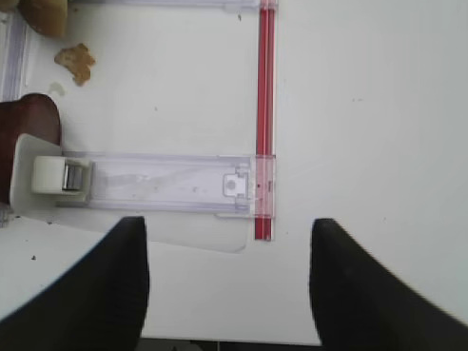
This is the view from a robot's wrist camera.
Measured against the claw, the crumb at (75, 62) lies left.
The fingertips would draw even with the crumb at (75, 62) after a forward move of 20 centimeters.
